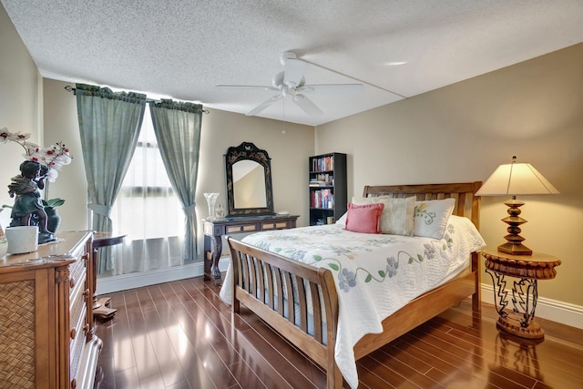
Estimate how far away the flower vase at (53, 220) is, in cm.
172.4
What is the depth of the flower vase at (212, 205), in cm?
389.3
